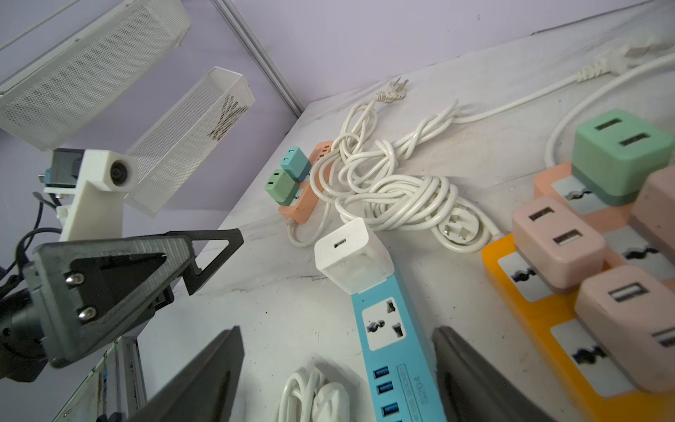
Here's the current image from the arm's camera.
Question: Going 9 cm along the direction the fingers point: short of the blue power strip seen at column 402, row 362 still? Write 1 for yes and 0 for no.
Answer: 0

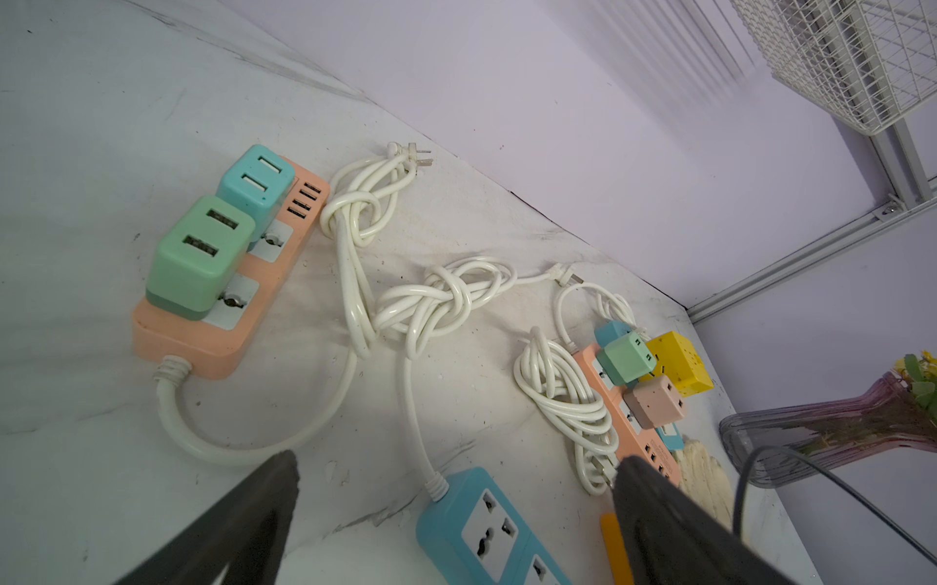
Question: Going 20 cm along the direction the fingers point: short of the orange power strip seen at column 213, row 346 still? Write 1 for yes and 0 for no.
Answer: 0

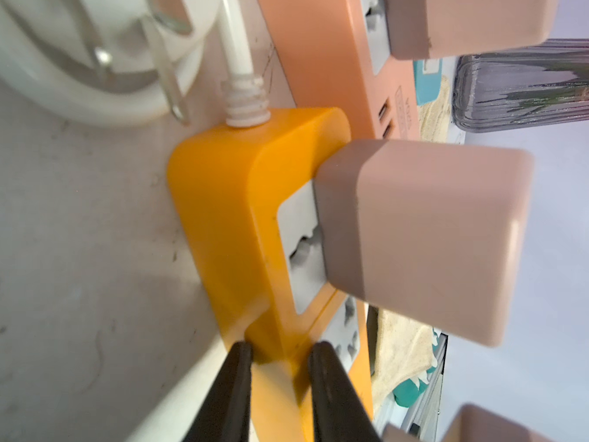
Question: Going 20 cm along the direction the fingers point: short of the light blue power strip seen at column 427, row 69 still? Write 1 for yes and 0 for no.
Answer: 0

